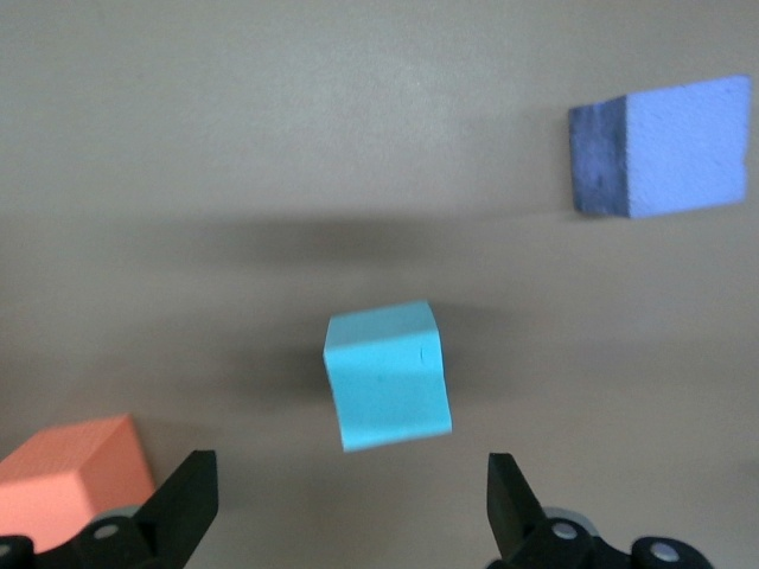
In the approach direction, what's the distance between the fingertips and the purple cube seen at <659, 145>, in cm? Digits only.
6.5

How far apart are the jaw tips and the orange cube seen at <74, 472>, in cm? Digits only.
18.2

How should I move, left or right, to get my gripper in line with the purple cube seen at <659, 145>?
right

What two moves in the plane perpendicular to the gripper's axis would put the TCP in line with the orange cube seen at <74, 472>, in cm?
left 15.8, down 4.4

